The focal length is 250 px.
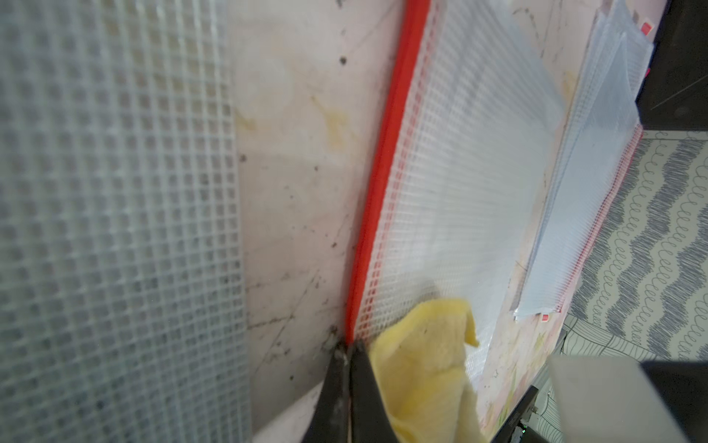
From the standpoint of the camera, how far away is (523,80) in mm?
119

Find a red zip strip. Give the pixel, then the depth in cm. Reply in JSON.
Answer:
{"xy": [383, 171], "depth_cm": 8.0}

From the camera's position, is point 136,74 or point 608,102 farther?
point 608,102

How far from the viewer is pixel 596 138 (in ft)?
0.772

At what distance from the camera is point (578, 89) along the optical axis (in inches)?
6.88

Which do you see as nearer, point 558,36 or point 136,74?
point 136,74

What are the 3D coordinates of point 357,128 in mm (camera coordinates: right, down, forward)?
(2, -24, 71)

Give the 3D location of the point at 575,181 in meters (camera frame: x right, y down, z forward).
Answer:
(0.210, -0.031, 0.230)

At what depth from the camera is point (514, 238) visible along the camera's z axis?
0.170 meters

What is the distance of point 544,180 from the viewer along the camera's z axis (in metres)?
0.180

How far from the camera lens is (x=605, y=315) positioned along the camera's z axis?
0.498 metres

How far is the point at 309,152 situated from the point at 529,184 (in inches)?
6.30

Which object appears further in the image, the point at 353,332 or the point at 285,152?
the point at 353,332

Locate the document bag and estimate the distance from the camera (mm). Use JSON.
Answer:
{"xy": [468, 184], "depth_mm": 110}

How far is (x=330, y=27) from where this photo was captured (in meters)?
0.060

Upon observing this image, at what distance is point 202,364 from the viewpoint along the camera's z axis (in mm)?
61

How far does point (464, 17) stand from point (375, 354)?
114 mm

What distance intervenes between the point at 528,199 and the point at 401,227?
12.6 centimetres
